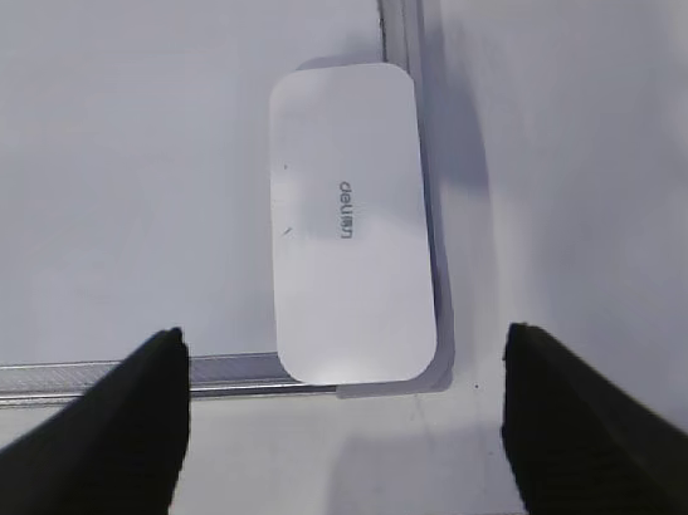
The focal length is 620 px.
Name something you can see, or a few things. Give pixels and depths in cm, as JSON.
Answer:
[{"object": "eraser", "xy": [349, 222], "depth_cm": 23.9}]

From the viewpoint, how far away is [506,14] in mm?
285

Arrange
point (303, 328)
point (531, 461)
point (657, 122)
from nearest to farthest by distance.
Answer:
1. point (531, 461)
2. point (303, 328)
3. point (657, 122)

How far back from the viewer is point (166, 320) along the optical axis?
0.888 feet

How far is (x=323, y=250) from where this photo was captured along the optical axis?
238 mm

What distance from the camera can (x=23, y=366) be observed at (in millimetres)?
271

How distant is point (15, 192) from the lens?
0.932 feet

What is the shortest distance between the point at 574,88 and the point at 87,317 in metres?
0.239

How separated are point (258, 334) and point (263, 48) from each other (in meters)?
0.133

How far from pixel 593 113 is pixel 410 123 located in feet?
0.289

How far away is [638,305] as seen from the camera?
26.1 centimetres

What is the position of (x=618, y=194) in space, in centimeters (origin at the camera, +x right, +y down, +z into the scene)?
(12.0, -2.8, 26.9)

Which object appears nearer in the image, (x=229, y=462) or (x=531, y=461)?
(x=531, y=461)

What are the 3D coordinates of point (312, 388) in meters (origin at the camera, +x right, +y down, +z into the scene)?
(-0.013, 0.054, 0.256)

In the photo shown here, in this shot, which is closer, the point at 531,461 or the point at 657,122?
the point at 531,461

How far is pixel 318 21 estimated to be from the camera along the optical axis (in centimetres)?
28.8

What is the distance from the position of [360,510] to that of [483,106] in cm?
18.2

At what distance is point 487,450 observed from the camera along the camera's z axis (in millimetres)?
256
